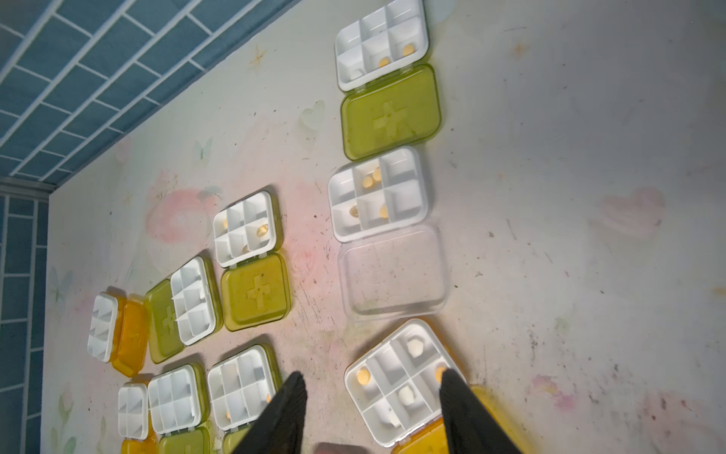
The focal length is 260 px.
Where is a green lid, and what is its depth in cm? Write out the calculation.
Location: (389, 114)
Opposite edges: (342, 125), (438, 96)
Size in pixels = sqrt((438 - 342)^2 + (125 - 96)^2) = 100 px
Physical size ≈ 10.1 cm
Depth = focal length * physical size / size in pixels = 260 * 10.1 / 100 = 26.3 cm
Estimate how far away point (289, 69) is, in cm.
33.0
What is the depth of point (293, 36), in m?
0.33
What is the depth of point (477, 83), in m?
0.23
